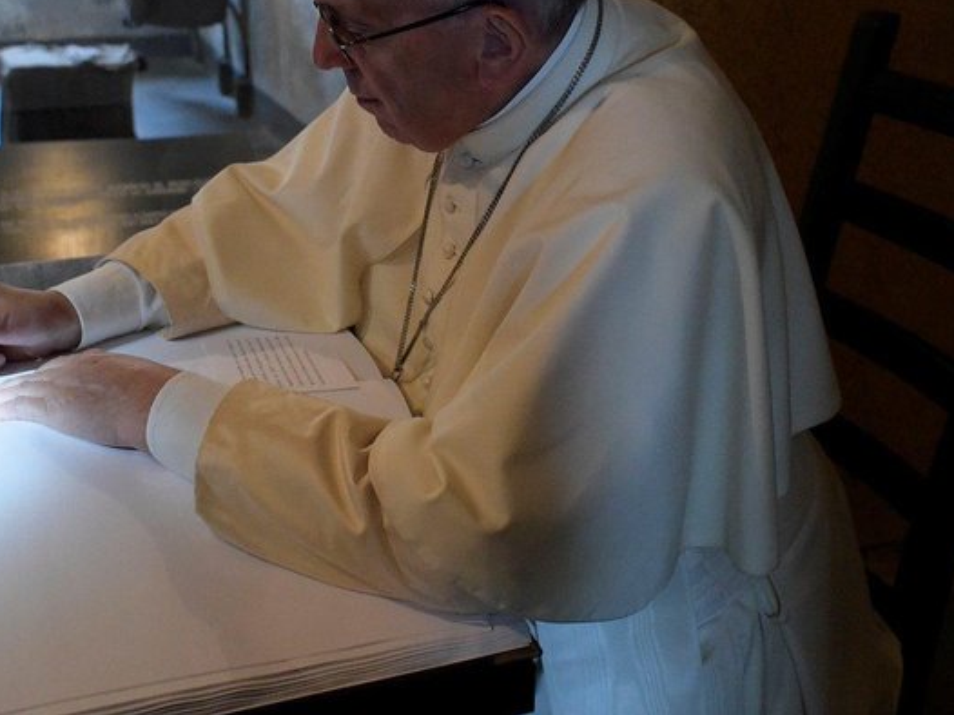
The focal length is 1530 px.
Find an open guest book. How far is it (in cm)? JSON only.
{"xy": [77, 579], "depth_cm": 91.9}
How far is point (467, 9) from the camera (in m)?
1.084
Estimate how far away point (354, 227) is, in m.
1.363
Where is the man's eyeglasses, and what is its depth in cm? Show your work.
Location: (392, 29)
Opposite edges: (329, 33), (490, 6)
Apparent span = √((490 - 329)² + (33 - 6)²) = 163 px
Real span ≈ 11.9 cm
Distance from the camera = focal length × real span / apparent span = 1530 × 11.9 / 163 = 111.7 cm
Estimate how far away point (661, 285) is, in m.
1.003
